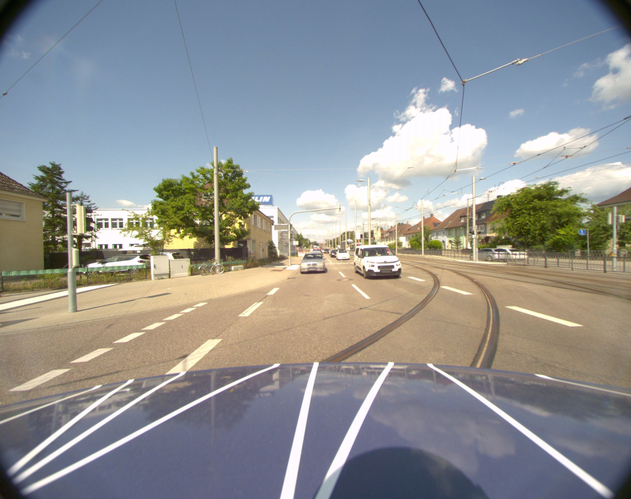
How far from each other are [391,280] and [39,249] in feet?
88.6

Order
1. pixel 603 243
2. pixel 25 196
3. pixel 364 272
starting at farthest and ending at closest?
pixel 603 243 > pixel 25 196 > pixel 364 272

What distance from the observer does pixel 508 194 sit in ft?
104

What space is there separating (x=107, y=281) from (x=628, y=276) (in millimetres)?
25401

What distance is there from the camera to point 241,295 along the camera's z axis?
30.1ft

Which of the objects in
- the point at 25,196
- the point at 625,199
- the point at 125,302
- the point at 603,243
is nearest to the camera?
the point at 125,302

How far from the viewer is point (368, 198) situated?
2323 centimetres

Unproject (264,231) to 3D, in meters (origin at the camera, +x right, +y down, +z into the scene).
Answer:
(-6.87, -2.73, 29.06)

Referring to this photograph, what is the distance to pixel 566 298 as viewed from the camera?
21.0 feet

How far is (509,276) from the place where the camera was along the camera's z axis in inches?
439

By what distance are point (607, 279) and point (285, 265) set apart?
68.7 ft

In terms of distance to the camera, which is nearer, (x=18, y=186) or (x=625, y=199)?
(x=18, y=186)

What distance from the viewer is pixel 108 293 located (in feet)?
31.9

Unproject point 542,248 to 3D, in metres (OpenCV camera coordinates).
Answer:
(27.57, -0.37, 27.03)

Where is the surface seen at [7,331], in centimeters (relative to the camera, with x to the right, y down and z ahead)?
(-760, 194, 544)

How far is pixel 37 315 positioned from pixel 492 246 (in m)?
46.0

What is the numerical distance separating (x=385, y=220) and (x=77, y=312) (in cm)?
3345

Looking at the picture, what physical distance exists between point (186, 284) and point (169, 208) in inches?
223

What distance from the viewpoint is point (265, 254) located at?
29339 mm

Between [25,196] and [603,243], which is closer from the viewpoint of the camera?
[25,196]

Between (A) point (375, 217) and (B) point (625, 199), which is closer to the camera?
(A) point (375, 217)

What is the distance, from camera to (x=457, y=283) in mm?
9338

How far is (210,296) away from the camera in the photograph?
29.4 feet
